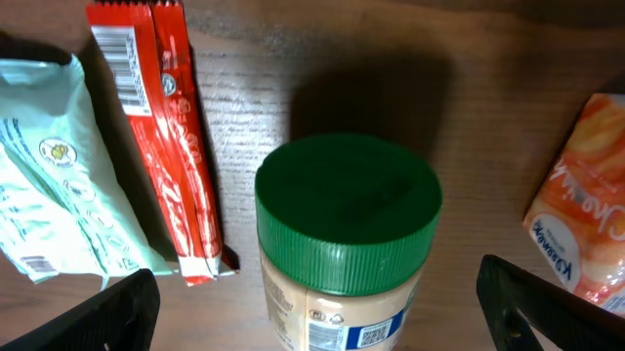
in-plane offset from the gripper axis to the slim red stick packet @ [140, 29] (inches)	left 2.4 / up 2.8
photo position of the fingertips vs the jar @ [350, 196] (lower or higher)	lower
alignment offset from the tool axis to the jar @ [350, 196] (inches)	right 0.5 / up 0.8
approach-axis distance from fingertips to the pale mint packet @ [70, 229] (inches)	2.2
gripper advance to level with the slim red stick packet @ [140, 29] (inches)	2.0
